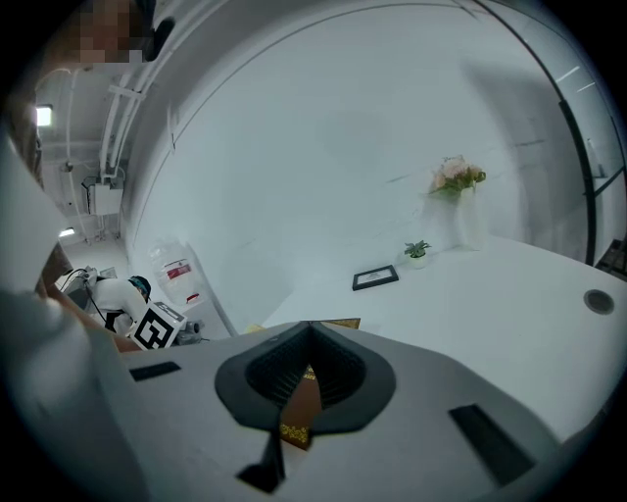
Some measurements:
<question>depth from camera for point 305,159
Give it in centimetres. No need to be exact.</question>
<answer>I'd estimate 55cm.</answer>
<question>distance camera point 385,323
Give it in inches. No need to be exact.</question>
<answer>Looks like 11in.</answer>
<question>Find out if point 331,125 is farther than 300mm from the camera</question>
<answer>yes</answer>
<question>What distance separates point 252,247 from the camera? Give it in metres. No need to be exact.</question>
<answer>Depth: 0.73m.</answer>
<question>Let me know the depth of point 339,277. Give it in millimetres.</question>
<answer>618mm or so.</answer>
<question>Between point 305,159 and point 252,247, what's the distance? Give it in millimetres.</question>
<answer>Approximately 494mm.</answer>
